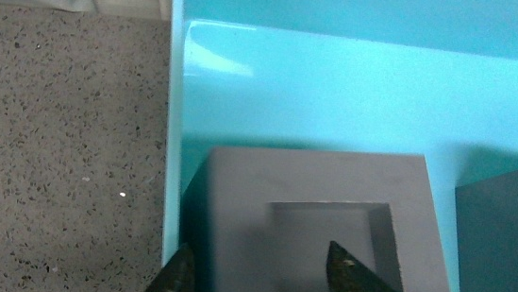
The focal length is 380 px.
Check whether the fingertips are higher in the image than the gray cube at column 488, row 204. no
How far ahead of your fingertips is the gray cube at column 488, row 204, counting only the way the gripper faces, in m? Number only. 0.104
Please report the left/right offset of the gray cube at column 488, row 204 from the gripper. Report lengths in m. 0.147 right
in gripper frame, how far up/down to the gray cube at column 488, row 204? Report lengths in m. 0.051 down
